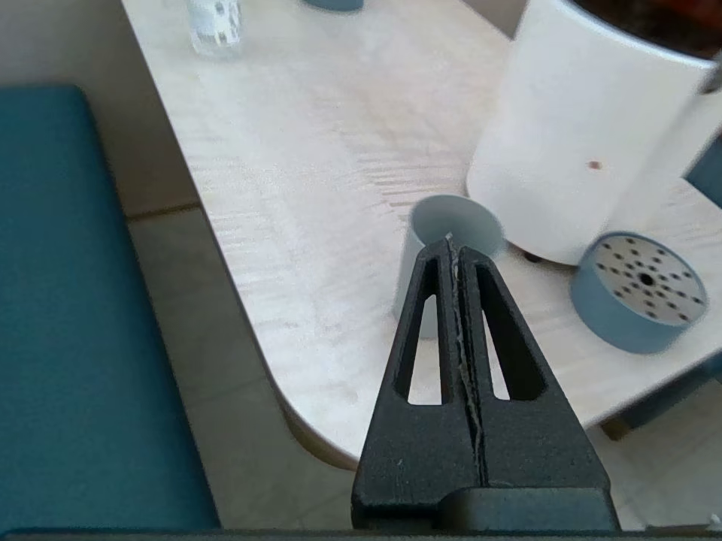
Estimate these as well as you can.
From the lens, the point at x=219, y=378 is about 1.37 m away.
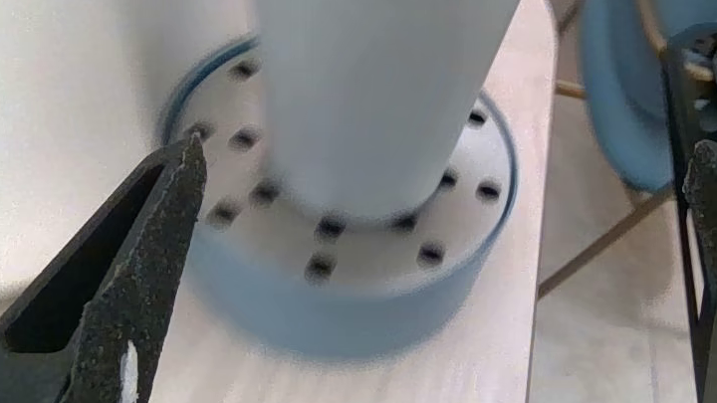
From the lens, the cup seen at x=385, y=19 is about 0.15 m away.
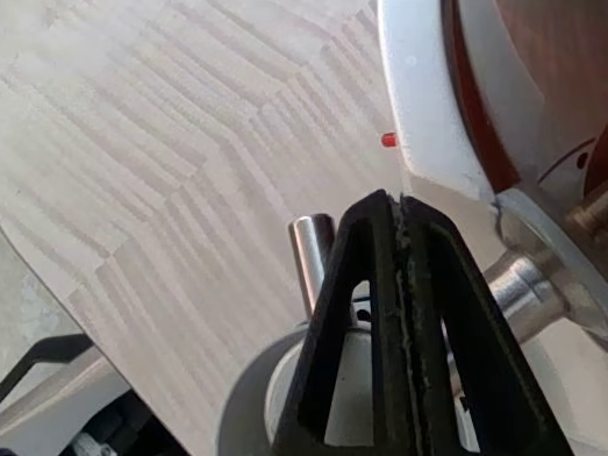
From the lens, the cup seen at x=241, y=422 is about 0.31 m away.
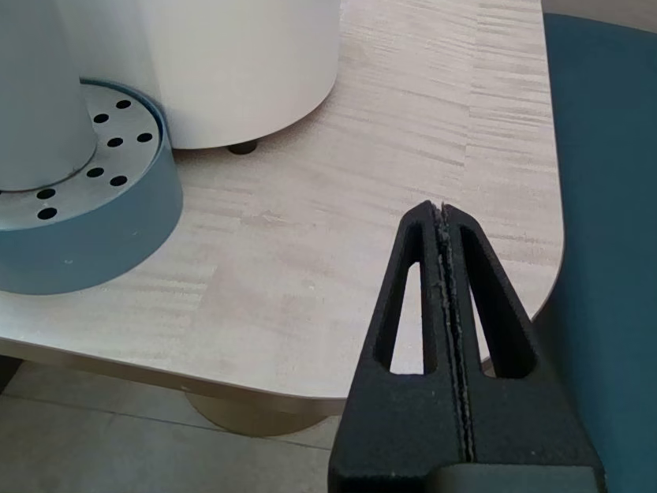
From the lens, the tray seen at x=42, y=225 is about 0.24 m away.
